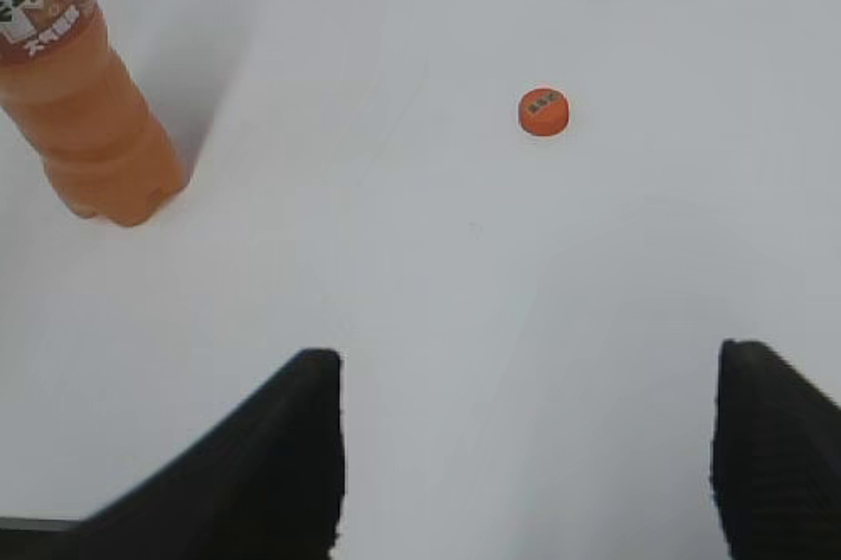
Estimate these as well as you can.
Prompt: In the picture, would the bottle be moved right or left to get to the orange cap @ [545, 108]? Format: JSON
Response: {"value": "right"}

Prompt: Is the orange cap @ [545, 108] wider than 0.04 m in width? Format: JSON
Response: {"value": false}

